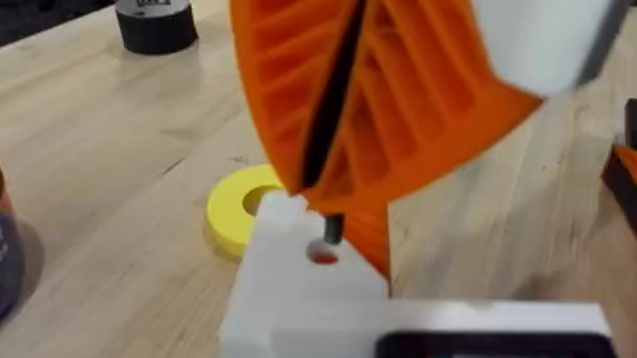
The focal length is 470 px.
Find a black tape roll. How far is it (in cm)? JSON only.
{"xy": [156, 24], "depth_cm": 55.1}
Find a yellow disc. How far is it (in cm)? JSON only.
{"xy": [249, 182], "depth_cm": 38.4}
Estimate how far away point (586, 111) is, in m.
0.552
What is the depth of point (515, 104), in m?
0.094
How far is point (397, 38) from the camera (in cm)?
10.9
